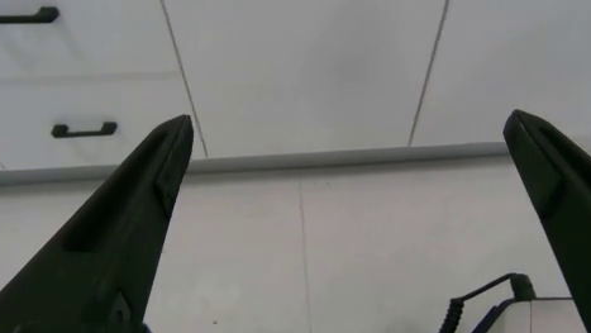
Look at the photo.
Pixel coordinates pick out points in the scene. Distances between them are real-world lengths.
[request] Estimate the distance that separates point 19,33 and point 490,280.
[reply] 85.1 centimetres
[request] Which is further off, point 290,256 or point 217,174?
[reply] Point 217,174
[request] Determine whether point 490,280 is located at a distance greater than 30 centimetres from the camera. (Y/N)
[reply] Y
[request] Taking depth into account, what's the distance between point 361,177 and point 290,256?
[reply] 23.6 centimetres
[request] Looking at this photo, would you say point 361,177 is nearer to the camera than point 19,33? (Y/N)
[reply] N
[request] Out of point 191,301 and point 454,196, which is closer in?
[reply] Point 191,301
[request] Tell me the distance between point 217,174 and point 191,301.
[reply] 27.7 centimetres
